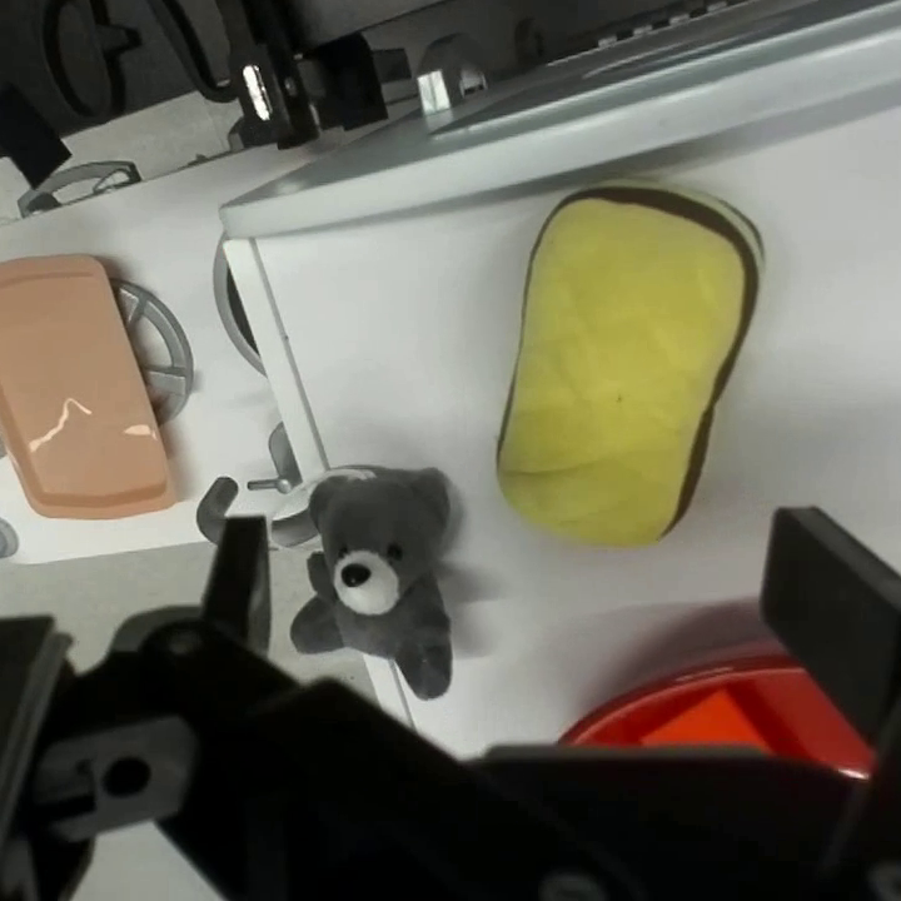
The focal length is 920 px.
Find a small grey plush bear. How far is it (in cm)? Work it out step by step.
Location: (377, 508)
Edge pixels: (371, 467), (371, 655)
Span in the image = 655 − 467 = 188 px
Real span ≈ 5.7 cm
Distance from the camera = focal length × real span / span in the image = 920 × 5.7 / 188 = 27.9 cm
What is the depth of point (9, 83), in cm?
40.1
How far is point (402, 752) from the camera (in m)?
0.09
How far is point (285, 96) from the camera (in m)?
0.33
